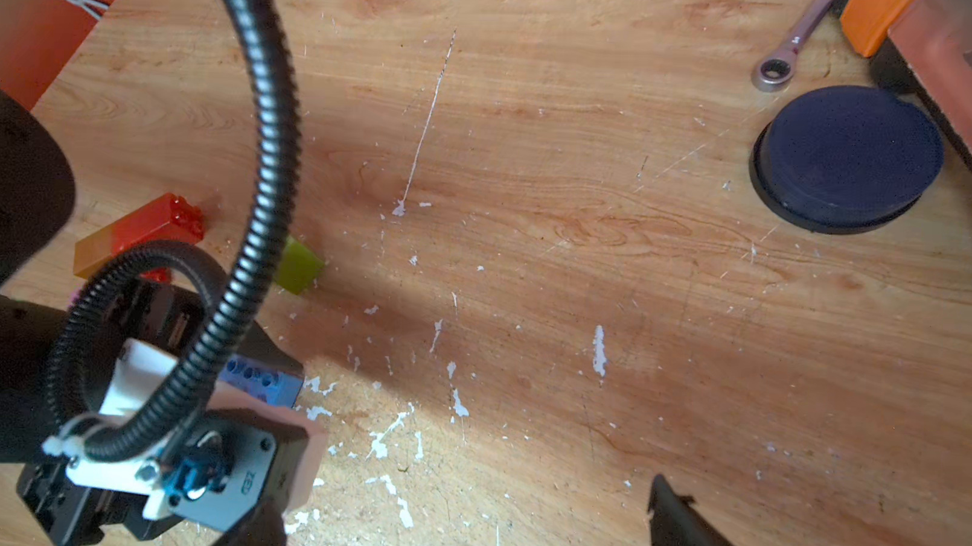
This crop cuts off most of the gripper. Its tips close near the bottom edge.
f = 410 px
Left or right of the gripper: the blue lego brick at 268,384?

left

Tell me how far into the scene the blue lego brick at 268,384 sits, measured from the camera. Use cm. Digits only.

15.5

